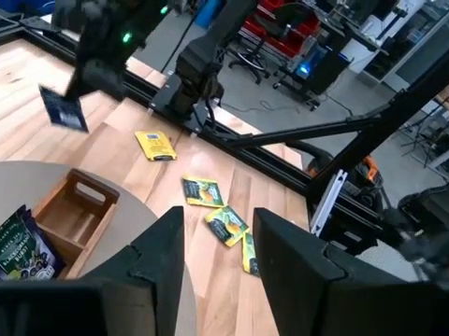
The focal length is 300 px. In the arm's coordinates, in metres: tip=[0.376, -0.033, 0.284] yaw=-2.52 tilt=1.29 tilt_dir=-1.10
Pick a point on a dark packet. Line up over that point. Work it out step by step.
Dark packet: at (18, 256)
Where the gripper would land: below the picture
Gap right in the picture ≈ -0.082 m
Gap up in the picture ≈ 0.100 m
Picture right, in the arm's axes = (cos(yaw), sin(yaw)) = (cos(-2.52), sin(-2.52)) = (-0.813, -0.582)
Picture up, in the arm's axes = (-sin(yaw), cos(yaw)) = (0.582, -0.813)
Move = gap right × picture right + gap up × picture up = -0.082 × (-0.813, -0.582) + 0.100 × (0.582, -0.813) = (0.125, -0.034) m
New position = tip + move = (0.376, -0.033) + (0.125, -0.034) = (0.501, -0.067) m
Distance to move = √(0.125² + (-0.034)²) = 0.130 m
Lined up already (within 0.02 m)? 0.130 ≥ 0.02, so no
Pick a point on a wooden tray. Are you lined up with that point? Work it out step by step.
Wooden tray: at (72, 214)
Where the gripper would land: below the picture
Gap right in the picture ≈ -0.052 m
Gap up in the picture ≈ 0.204 m
Picture right, in the arm's axes = (cos(yaw), sin(yaw)) = (cos(-2.52), sin(-2.52)) = (-0.813, -0.582)
Picture up, in the arm's axes = (-sin(yaw), cos(yaw)) = (0.582, -0.813)
Move = gap right × picture right + gap up × picture up = -0.052 × (-0.813, -0.582) + 0.204 × (0.582, -0.813) = (0.161, -0.136) m
New position = tip + move = (0.376, -0.033) + (0.161, -0.136) = (0.537, -0.169) m
Distance to move = √(0.161² + (-0.136)²) = 0.211 m
Lined up (within 0.02 m)? 0.211 ≥ 0.02, so no
